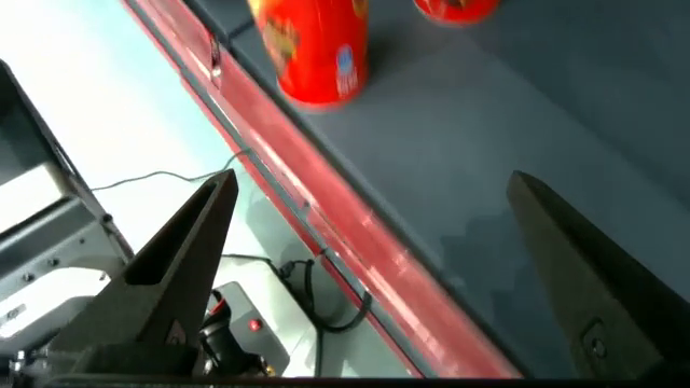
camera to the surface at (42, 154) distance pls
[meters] approximately 0.397 meters
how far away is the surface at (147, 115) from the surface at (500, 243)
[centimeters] approximately 145.7 centimeters
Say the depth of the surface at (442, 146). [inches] approximately 9.1 inches
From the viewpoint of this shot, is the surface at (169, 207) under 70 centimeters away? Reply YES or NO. NO
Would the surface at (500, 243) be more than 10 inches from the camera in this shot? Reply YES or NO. NO
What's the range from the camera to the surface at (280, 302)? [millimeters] approximately 910 millimeters
